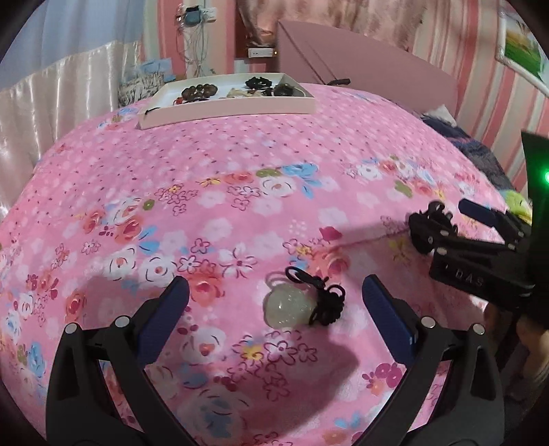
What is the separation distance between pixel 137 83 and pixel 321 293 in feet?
3.20

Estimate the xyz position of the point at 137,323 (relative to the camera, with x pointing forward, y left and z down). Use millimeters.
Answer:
(63, 54, 41)

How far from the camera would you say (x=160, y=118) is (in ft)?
1.01

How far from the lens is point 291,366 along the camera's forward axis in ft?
0.34

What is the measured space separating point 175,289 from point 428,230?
0.18 metres

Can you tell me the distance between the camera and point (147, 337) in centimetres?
6.2

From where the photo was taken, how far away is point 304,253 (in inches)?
6.31

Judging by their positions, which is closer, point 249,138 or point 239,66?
point 249,138

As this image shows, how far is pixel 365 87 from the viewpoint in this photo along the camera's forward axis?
1.16 m

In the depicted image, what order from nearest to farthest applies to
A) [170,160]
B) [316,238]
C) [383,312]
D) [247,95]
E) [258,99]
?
[383,312], [316,238], [170,160], [258,99], [247,95]

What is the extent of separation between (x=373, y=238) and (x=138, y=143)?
1.160 ft

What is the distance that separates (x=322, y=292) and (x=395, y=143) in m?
0.31

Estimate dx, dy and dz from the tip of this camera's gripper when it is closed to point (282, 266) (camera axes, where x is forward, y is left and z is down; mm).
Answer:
(21, -6, 0)

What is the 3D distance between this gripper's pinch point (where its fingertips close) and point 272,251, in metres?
0.03

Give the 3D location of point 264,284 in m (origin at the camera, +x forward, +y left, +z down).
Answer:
(0.142, 0.007, 0.045)

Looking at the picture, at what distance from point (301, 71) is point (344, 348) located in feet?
4.31

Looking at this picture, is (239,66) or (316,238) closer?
(316,238)

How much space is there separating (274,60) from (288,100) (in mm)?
994

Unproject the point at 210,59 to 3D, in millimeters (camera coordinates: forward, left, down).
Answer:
(930, 370, -924)

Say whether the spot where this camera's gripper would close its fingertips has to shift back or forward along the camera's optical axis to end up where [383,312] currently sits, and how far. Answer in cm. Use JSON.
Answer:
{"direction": "back", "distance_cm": 4.7}

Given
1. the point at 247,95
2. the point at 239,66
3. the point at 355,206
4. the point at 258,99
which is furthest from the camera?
the point at 239,66

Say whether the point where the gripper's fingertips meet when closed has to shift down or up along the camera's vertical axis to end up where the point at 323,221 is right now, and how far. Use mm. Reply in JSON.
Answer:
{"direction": "up", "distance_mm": 33}

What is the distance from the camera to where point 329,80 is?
42.90 inches

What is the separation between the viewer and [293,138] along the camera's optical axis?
288mm

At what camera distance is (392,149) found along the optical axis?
0.958 feet

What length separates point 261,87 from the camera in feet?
1.48

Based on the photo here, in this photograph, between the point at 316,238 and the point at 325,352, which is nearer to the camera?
the point at 325,352
